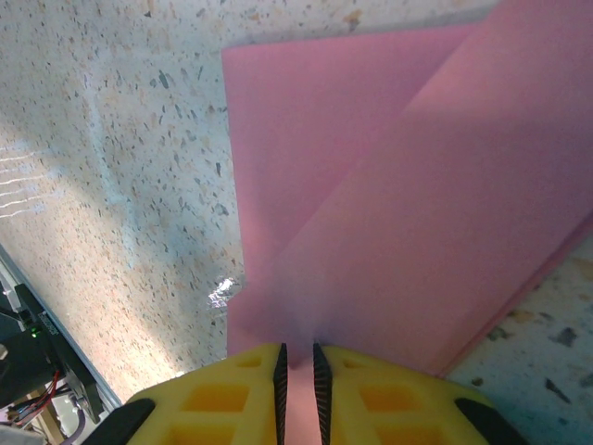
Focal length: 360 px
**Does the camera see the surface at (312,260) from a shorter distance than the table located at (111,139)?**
Yes

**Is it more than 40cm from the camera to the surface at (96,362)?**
No

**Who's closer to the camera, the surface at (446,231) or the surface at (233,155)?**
The surface at (446,231)

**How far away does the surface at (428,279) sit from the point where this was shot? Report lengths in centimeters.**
About 6.3cm

